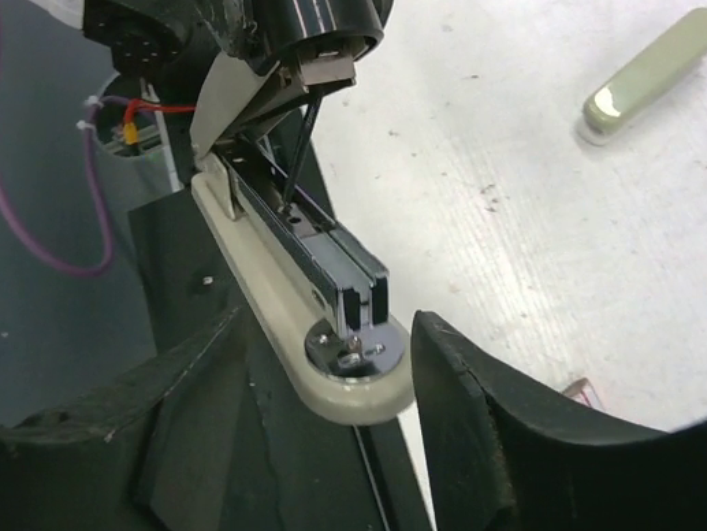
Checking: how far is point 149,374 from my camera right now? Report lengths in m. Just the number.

0.095

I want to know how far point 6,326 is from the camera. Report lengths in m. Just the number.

0.459

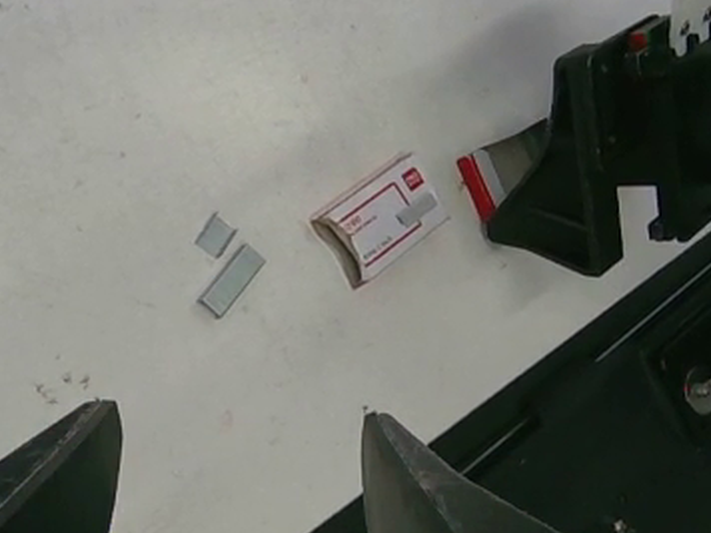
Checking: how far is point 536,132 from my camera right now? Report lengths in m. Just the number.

0.461

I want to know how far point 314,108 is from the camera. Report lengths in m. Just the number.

0.402

